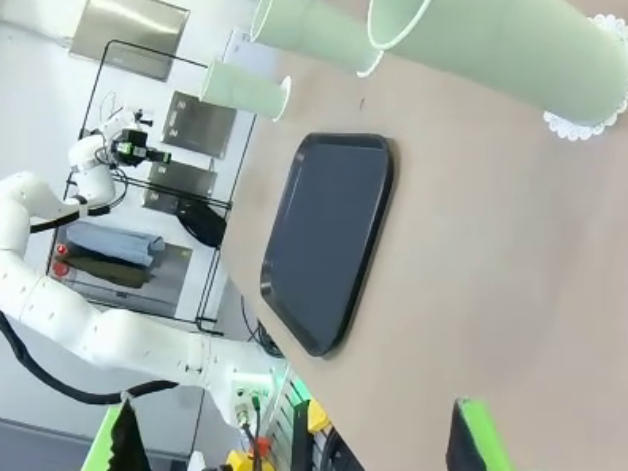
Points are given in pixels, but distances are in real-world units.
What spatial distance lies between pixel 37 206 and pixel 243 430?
682 millimetres

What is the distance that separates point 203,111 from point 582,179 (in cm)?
423.3

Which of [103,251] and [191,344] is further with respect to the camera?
[103,251]

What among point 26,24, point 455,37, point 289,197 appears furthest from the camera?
point 26,24

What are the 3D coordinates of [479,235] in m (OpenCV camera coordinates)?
(0.134, -0.001, 0.451)

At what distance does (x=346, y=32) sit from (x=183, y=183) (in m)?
3.842

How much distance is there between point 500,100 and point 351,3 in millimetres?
510

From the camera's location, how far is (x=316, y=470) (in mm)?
911

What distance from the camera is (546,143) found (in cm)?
39.9

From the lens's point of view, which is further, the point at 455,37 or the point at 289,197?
the point at 289,197

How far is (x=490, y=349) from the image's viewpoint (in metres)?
0.403

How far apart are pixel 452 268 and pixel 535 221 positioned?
9.8 centimetres

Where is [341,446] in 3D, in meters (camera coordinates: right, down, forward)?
(0.044, 0.318, 0.830)

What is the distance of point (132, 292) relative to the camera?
4434mm

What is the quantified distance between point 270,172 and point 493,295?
0.721 metres

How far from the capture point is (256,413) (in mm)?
1121

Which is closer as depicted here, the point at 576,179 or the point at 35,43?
the point at 576,179

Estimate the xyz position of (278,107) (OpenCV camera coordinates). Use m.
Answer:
(-0.069, -0.254, 1.117)

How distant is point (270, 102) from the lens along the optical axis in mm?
1106

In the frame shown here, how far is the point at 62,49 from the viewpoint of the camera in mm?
3904

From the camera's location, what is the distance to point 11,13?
3.723m

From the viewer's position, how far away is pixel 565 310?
0.345m

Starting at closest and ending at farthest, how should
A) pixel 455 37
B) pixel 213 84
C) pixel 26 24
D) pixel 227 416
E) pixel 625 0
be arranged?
pixel 455 37
pixel 625 0
pixel 213 84
pixel 227 416
pixel 26 24
